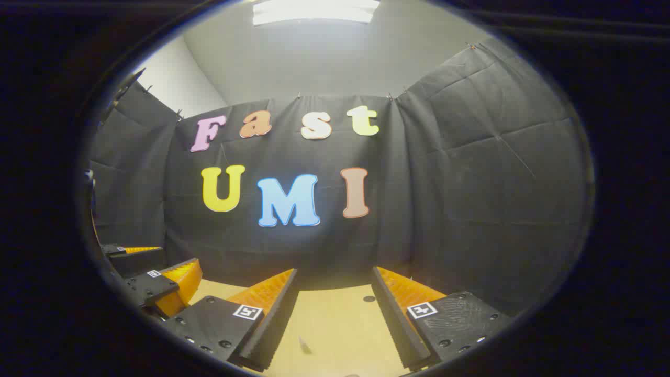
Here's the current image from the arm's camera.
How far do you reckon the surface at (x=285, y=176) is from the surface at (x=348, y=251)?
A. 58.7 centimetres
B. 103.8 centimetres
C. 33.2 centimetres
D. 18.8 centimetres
A.

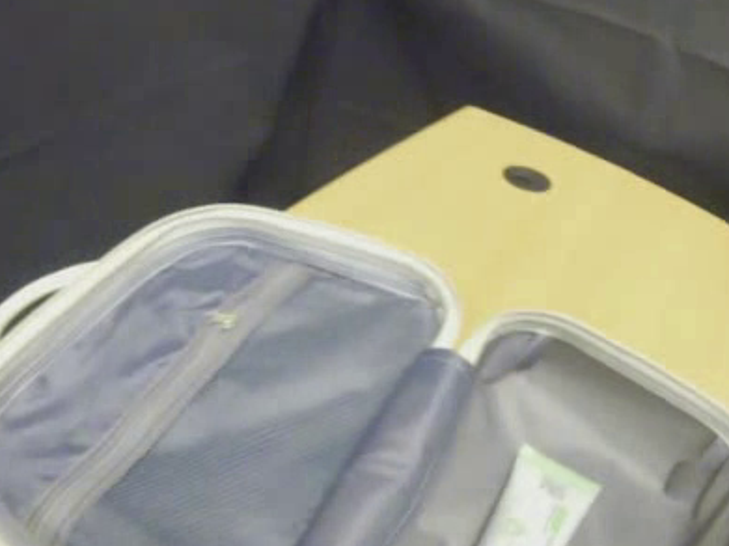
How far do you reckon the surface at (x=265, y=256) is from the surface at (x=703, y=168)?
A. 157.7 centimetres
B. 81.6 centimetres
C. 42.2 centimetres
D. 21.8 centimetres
B.

